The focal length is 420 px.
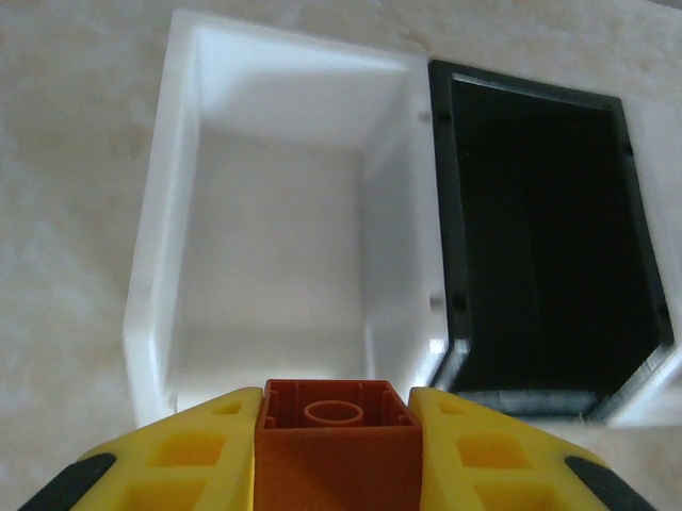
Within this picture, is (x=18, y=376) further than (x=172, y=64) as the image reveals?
Yes

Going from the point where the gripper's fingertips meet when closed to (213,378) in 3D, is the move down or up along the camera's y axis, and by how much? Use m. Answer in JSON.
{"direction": "down", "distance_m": 0.027}

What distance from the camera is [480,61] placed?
0.325 meters

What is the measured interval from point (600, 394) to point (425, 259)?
130 millimetres

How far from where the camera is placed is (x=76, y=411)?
0.198m

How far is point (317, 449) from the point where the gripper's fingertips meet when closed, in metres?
0.027

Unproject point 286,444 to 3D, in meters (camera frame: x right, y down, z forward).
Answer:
(-0.008, 0.030, 0.067)

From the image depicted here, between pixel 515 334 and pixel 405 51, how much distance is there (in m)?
0.216

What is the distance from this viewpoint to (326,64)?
0.202 m

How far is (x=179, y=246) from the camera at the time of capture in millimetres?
200

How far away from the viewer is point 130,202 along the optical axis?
23.0cm

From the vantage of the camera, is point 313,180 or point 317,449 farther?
point 313,180

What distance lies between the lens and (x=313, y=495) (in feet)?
0.228

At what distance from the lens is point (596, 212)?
0.230 metres

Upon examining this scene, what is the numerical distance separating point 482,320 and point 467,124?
120 millimetres

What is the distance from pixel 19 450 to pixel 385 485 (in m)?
0.198

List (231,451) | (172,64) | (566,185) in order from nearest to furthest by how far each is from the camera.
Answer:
(231,451) → (172,64) → (566,185)

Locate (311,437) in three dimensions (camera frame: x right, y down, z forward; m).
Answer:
(-0.004, 0.029, 0.068)

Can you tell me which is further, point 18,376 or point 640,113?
point 640,113

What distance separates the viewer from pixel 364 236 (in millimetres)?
253

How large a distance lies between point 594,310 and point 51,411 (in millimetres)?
280

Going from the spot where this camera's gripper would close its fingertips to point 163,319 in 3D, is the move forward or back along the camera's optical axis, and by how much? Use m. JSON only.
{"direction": "forward", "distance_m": 0.074}

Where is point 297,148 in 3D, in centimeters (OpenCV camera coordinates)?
(-2.2, -6.9, 26.1)

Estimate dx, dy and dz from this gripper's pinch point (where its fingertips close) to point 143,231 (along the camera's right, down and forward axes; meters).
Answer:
(-0.071, -0.044, 0.060)

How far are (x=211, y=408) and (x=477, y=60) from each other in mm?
336

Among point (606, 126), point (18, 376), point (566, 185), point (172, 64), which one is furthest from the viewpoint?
point (566, 185)

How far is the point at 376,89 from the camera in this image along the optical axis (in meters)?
0.216
